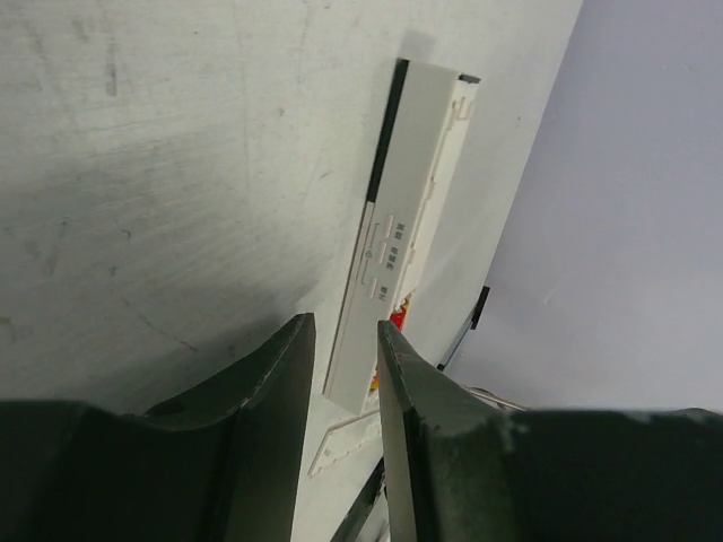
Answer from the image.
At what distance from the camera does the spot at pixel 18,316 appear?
Around 7 cm.

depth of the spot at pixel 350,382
20 cm from the camera.

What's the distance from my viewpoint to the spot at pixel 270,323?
About 14 cm.

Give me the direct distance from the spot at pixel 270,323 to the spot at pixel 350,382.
Best guess: 7 cm.

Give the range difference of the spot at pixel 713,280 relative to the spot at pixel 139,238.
The spot at pixel 713,280 is farther by 51 cm.

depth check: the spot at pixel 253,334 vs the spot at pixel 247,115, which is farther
The spot at pixel 253,334.

